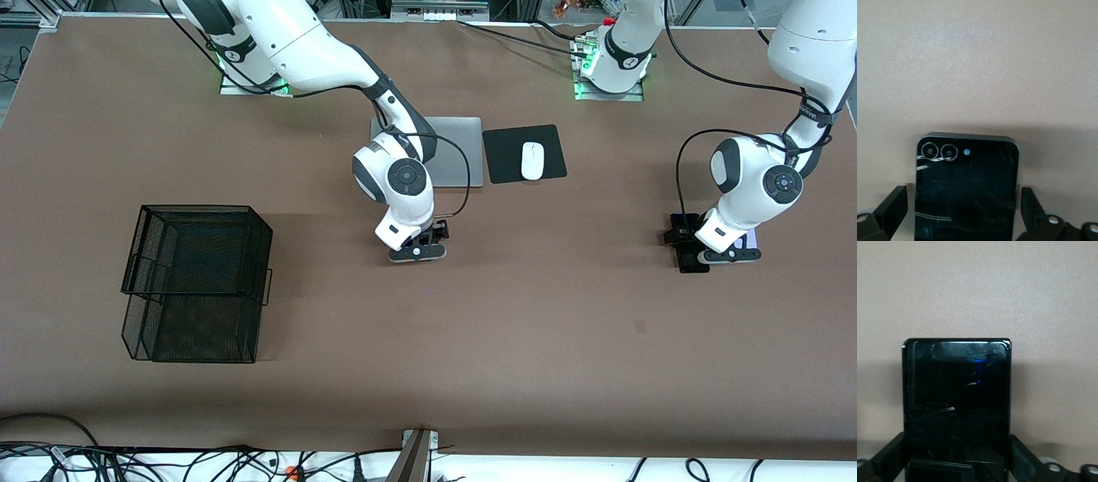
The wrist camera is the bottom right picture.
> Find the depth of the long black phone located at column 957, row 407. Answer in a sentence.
The camera is 11.8 centimeters from the long black phone located at column 957, row 407.
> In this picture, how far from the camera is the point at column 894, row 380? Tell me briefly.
Estimated at 13.4 centimeters.
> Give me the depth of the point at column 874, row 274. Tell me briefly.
Estimated at 12.8 centimeters.
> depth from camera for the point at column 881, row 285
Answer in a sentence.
Its depth is about 12.8 centimeters.
